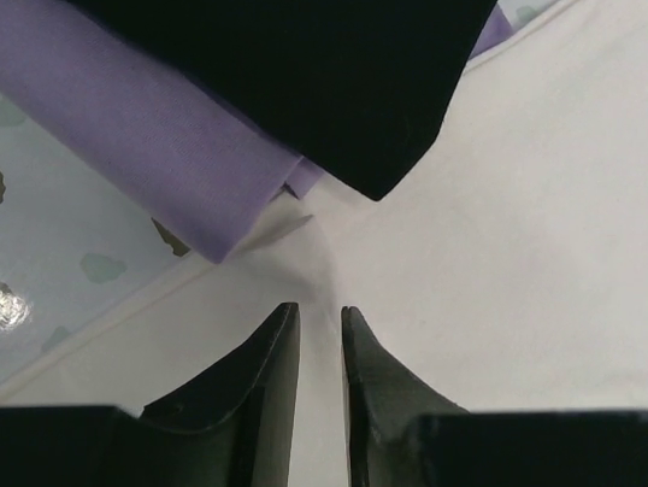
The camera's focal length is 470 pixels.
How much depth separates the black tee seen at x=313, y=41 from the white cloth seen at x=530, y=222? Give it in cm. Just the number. 8.0
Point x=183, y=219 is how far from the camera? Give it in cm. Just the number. 13.9
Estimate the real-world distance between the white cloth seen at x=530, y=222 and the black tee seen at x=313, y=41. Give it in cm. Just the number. 13.4
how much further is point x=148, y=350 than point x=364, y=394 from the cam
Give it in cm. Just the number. 8.6
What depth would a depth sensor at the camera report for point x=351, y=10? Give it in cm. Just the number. 13.3
